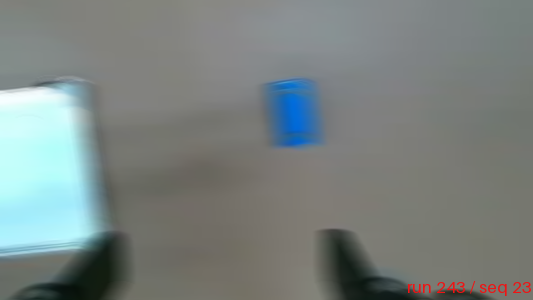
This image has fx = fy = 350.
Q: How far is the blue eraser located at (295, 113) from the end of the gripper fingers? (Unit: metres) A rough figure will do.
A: 0.42
